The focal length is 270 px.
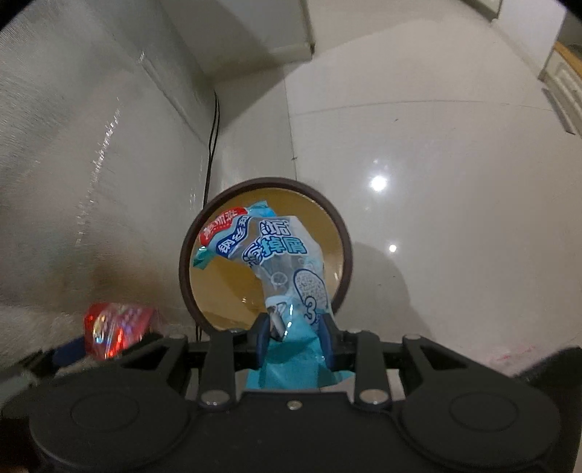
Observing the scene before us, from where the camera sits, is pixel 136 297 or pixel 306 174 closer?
pixel 136 297

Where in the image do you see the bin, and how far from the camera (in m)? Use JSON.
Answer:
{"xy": [187, 250], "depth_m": 0.375}

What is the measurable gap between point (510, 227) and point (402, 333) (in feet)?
1.380

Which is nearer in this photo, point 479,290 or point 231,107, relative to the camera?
point 479,290

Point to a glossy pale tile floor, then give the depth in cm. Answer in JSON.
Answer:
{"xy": [418, 145], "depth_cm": 67.5}

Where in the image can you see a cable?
(213, 131)

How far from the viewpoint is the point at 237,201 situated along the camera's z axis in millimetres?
410

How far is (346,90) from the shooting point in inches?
30.42

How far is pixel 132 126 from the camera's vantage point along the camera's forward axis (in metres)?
0.398

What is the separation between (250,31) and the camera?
27.24 inches

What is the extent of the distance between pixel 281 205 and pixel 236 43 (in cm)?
76.1

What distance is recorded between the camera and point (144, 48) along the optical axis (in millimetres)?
398

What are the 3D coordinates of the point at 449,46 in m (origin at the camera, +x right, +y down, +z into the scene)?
(0.666, -0.904, 0.778)

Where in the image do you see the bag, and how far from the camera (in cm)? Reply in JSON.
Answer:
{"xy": [280, 262], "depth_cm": 17.1}

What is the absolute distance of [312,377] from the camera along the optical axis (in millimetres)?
127

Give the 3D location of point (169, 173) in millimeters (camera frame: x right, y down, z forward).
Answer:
(-276, -174, 525)

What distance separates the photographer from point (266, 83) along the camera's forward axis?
84.6 centimetres

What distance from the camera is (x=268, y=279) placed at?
0.535 feet

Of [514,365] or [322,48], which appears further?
[322,48]

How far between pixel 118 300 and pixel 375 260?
1.755ft

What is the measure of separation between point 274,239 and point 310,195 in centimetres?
21.9
